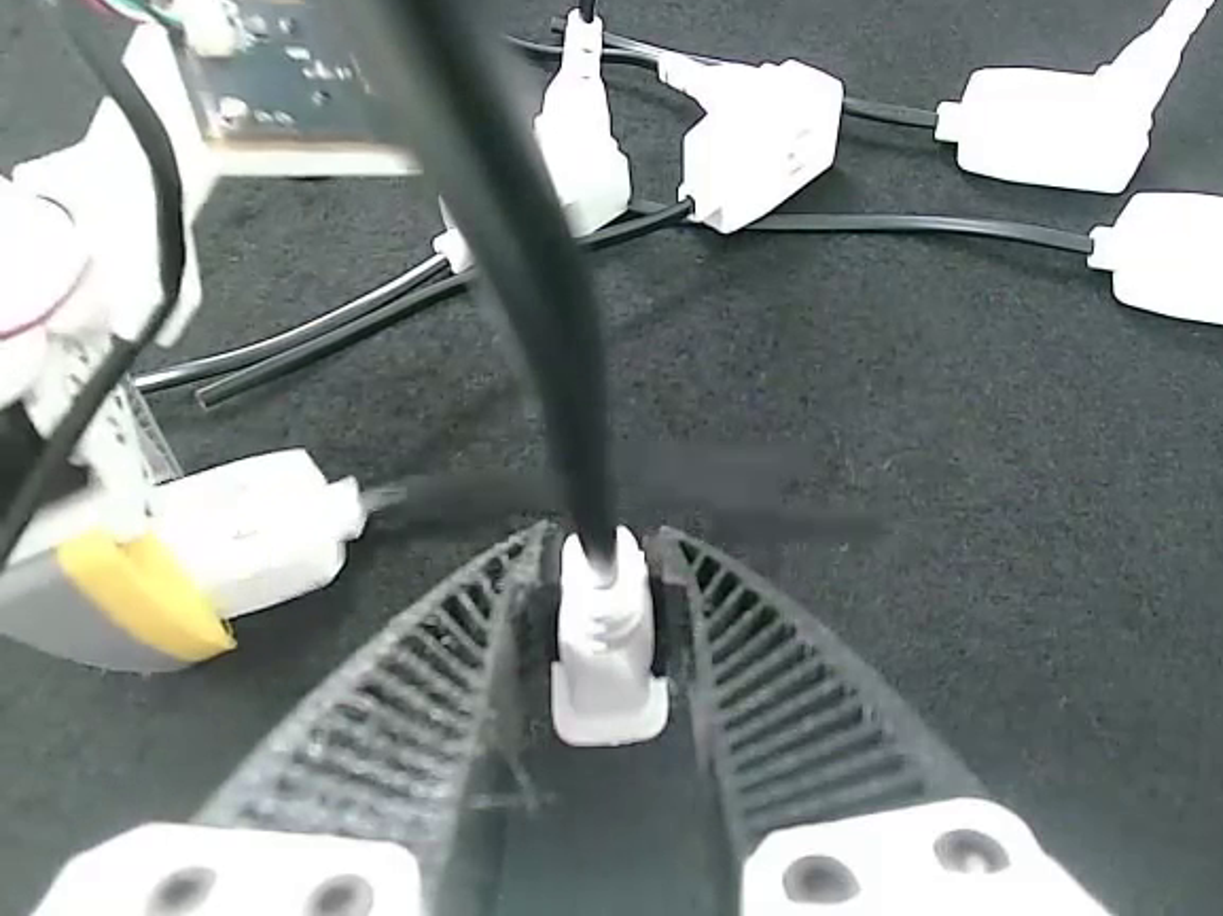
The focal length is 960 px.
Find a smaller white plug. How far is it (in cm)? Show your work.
Pixel: (603, 652)
Edges: (558, 636), (653, 636)
Apparent size = 653 - 558 = 95 px
True size ~ 1.2 cm
Depth = focal length * true size / apparent size = 960 * 1.2 / 95 = 12.1 cm
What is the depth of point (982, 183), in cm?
27.8
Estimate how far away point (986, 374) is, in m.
0.246
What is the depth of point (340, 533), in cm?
21.0
